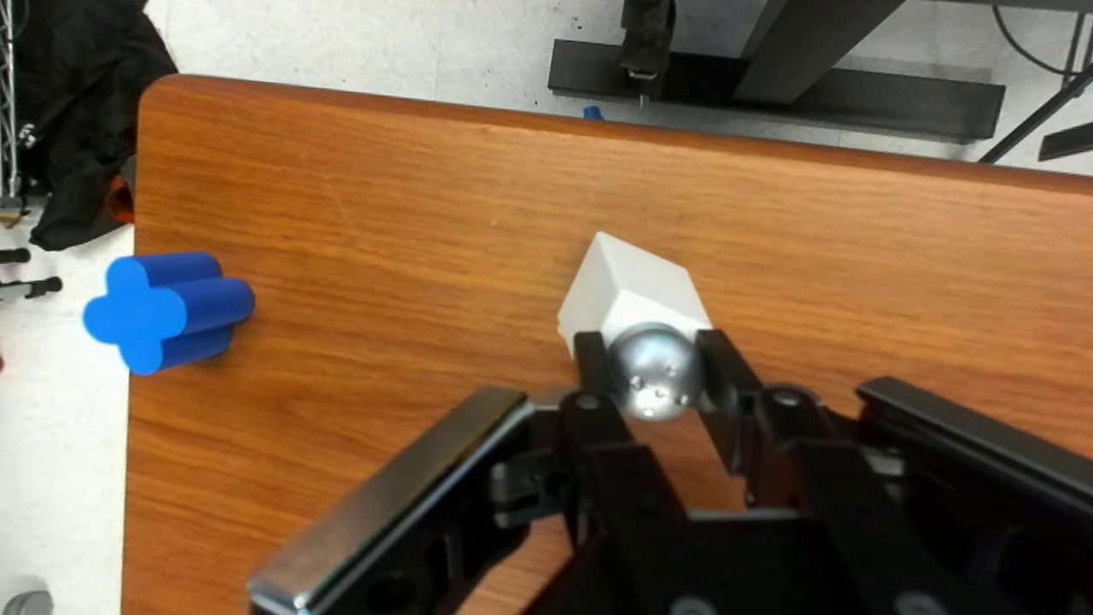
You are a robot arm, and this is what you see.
Side to side, the width of the blue flower-shaped block is about 5.1 centimeters.
The blue flower-shaped block is at a depth of 22.6 centimeters.
